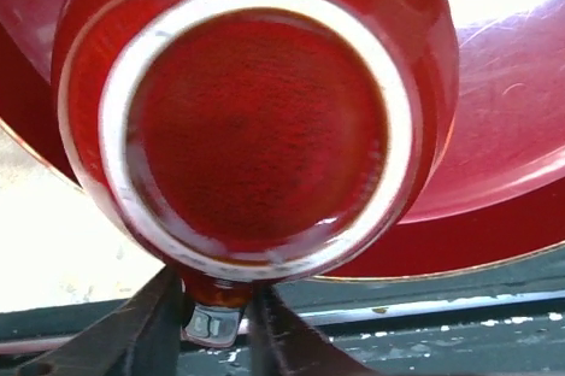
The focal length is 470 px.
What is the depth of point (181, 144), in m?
0.097
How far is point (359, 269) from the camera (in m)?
0.188
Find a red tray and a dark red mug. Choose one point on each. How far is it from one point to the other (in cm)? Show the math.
Red tray: at (525, 181), depth ≈ 18.4 cm
Dark red mug: at (254, 60), depth ≈ 9.0 cm
Difference across the image ≈ 11.2 cm
Depth difference = 18.4 - 9.0 = 9.4 cm
Straight-line distance = √(difference across the image² + depth difference²) = √(11.2² + 9.4²) = 14.6 cm
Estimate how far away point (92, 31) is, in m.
0.091
